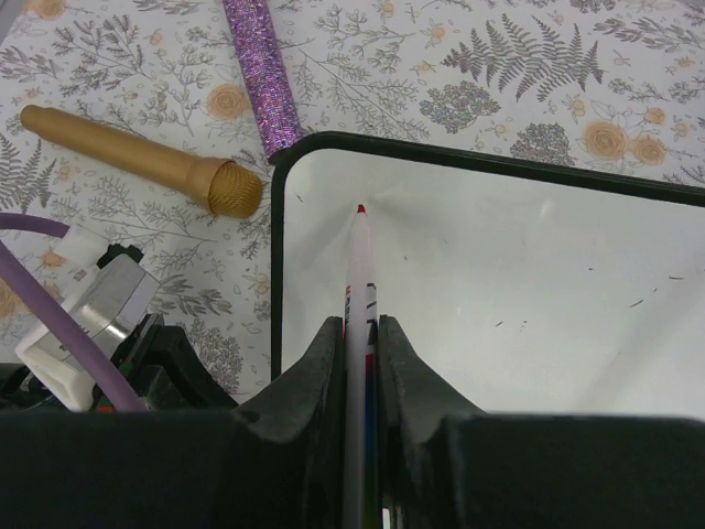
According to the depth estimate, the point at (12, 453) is 1.3 inches from the camera.
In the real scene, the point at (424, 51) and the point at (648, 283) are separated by 14.1 inches, point to point.
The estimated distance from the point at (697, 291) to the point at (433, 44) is 14.5 inches.
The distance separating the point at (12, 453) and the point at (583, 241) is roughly 7.7 inches.
